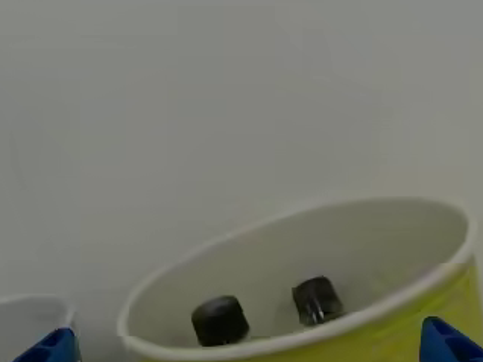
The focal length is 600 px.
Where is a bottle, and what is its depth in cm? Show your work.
Pixel: (312, 303)
Opposite edges: (297, 307), (336, 294)
Apparent size = √((336 − 297)² + (307 − 294)²) = 41 px
True size ≈ 2.8 cm
Depth = focal length × true size ÷ apparent size = 600 × 2.8 ÷ 41 = 41.0 cm
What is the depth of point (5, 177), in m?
0.452
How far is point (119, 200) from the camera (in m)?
0.444
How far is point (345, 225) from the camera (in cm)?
40.7
